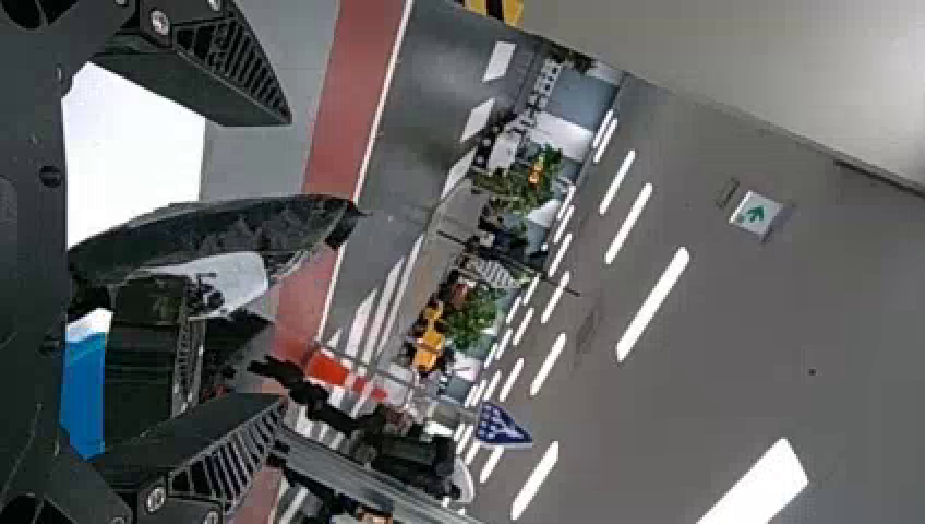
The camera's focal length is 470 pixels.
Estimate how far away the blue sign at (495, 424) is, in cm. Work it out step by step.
Real size ≈ 41.6 cm
Endpoints: (478, 420), (528, 433)
Apparent size = sqrt((528 - 478)^2 + (433 - 420)^2) = 52 px
Distance from the camera = focal length * real size / apparent size = 470 * 41.6 / 52 = 376.0 cm
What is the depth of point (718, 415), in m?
2.73
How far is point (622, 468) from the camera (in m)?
3.60
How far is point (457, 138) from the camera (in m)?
5.36
